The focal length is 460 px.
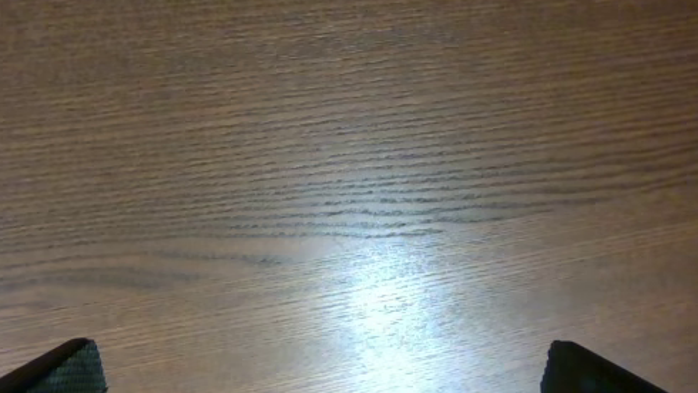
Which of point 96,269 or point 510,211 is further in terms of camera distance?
point 510,211

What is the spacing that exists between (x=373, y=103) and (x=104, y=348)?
15.8cm

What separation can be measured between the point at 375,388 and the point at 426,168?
0.408 feet

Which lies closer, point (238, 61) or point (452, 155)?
point (238, 61)

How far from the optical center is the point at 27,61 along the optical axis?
0.482 ft

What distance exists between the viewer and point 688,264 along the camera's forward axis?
10.73 inches

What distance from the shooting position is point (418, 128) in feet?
0.640

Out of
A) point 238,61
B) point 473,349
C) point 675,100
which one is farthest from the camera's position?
point 473,349

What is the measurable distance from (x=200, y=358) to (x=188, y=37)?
0.143 meters

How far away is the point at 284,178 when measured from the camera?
188 mm

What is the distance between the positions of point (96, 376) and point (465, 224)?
0.555 ft

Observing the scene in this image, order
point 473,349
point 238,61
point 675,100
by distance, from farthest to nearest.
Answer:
point 473,349 → point 675,100 → point 238,61

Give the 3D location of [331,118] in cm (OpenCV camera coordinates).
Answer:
(-0.7, -3.1, 18.3)

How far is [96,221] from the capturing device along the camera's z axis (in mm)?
174

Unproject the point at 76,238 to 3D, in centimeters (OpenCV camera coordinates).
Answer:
(-10.8, 1.7, 17.5)

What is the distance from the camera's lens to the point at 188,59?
16.0 centimetres

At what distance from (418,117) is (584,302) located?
153 mm

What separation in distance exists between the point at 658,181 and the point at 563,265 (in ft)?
0.205

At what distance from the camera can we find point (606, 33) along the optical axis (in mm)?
201

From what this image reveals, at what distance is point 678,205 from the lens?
0.826ft

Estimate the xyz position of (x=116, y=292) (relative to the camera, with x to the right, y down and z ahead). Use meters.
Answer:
(-0.098, 0.041, 0.188)

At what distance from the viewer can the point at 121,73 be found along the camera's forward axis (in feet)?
0.513

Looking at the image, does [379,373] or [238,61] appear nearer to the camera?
[238,61]
